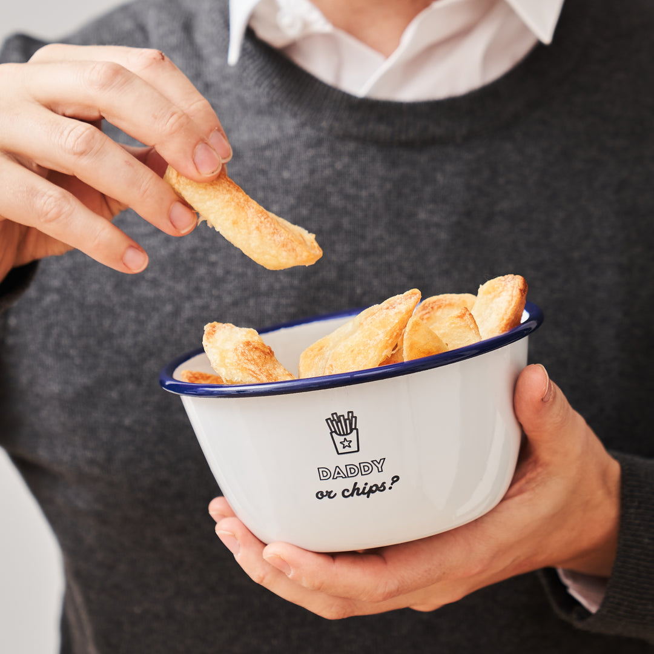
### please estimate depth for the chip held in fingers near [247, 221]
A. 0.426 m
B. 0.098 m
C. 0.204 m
A

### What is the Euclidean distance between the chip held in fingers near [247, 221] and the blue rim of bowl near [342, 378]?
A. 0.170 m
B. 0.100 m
B

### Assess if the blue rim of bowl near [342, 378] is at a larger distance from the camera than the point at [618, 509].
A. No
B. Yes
A

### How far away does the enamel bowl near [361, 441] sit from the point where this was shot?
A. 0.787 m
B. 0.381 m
B

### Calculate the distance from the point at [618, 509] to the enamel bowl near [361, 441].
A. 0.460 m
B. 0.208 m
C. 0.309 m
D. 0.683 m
B

